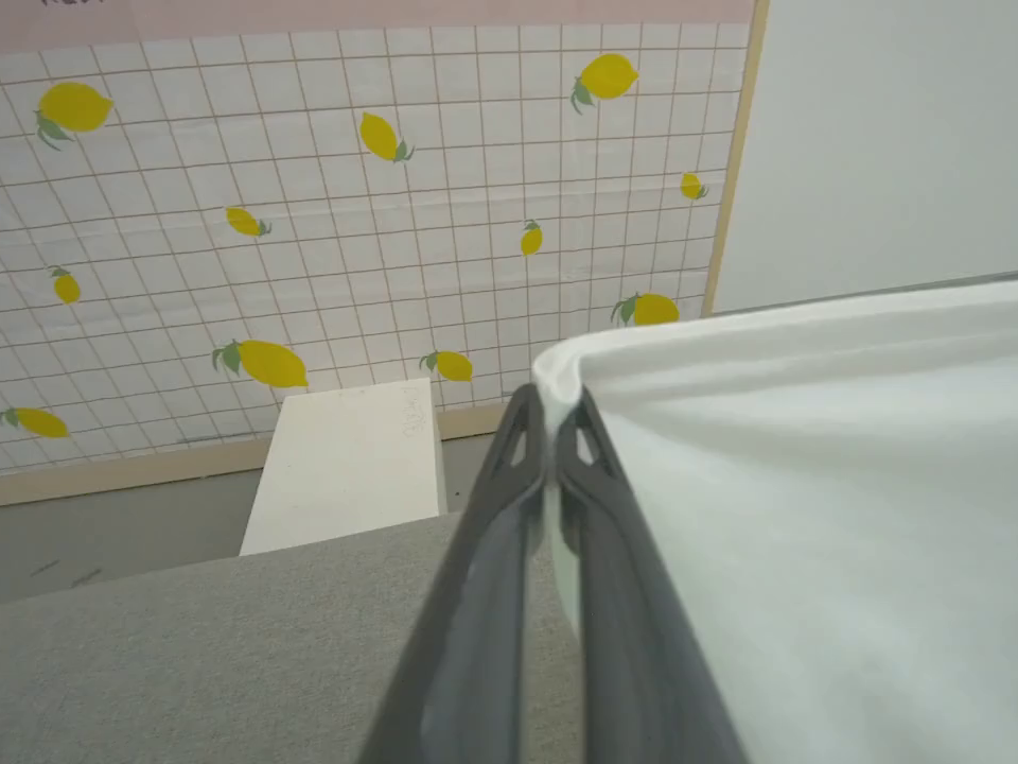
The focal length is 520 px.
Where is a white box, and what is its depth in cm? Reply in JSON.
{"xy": [344, 466], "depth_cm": 69.4}
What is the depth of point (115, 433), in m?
0.783
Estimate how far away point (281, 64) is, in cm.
56.5
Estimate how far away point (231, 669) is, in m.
0.269
